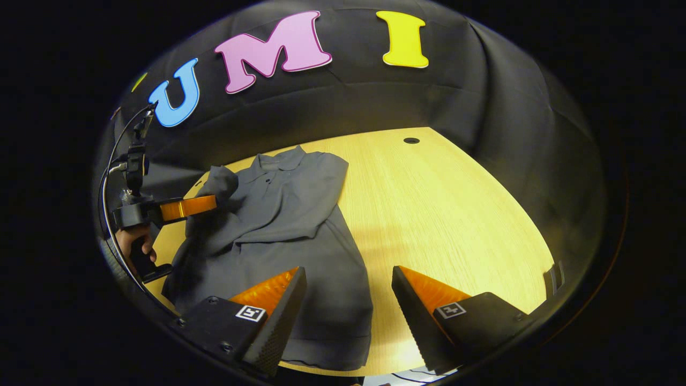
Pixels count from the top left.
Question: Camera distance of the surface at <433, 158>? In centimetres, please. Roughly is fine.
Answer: 40 cm.

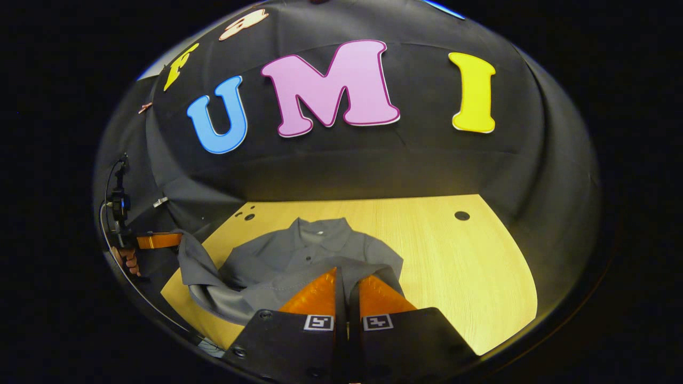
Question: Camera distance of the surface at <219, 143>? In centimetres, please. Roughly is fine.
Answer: 49 cm.

